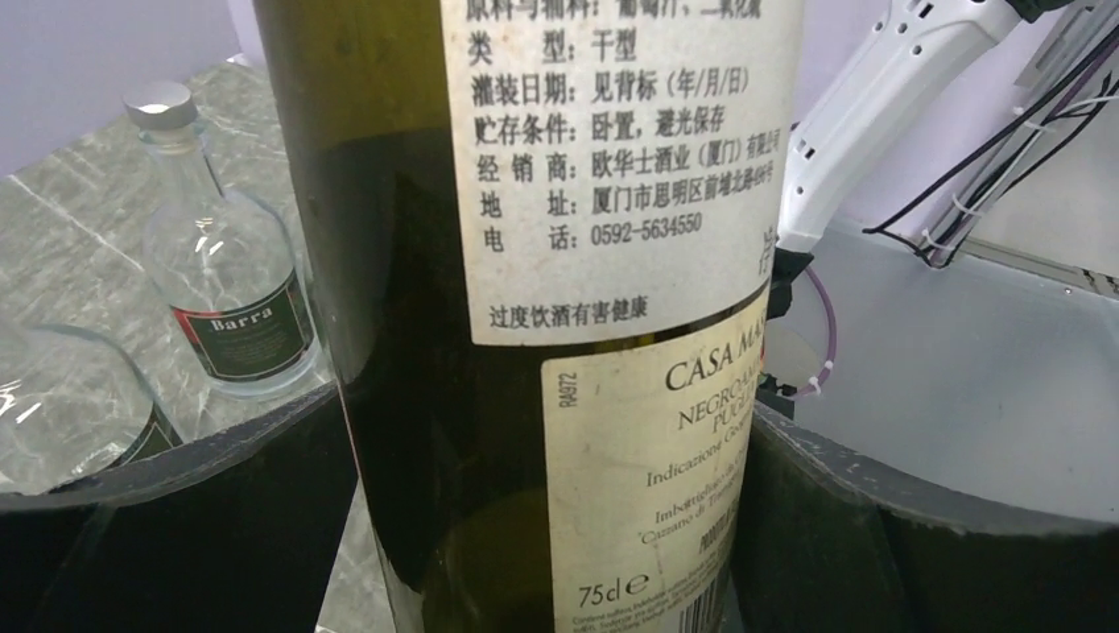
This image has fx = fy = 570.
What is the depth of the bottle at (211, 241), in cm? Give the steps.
Real span ≈ 23.2 cm
Endpoints: (125, 95), (294, 383)
Span in pixels = sqrt((294 - 125)^2 + (383 - 95)^2) = 334 px
Depth = focal length * real span / span in pixels = 570 * 23.2 / 334 = 39.6 cm
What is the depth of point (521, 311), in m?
0.068
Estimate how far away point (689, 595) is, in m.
0.098
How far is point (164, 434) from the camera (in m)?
0.338
